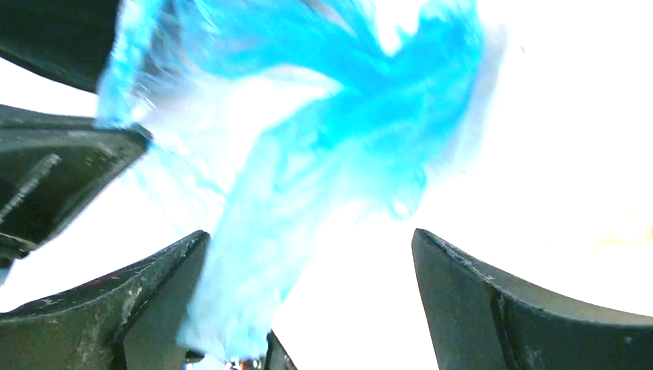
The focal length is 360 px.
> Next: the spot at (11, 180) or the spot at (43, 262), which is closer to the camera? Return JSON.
{"value": "spot at (11, 180)"}
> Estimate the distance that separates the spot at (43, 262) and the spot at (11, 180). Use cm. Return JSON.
{"value_cm": 65.7}
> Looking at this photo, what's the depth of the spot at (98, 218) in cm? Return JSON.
{"value_cm": 68.5}
